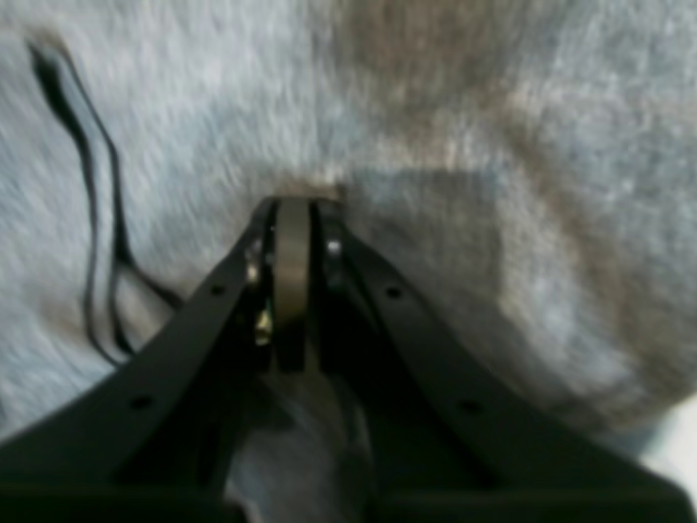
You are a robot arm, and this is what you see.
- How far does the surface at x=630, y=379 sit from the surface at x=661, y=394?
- 0.9cm
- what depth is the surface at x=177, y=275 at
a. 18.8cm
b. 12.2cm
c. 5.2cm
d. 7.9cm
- b
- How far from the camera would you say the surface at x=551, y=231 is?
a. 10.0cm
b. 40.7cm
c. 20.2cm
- a
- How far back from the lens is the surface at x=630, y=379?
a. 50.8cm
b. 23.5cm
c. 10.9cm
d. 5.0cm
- c
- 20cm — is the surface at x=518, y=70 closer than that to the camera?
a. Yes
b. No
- a
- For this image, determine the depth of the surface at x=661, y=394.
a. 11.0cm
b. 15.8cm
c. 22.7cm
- a
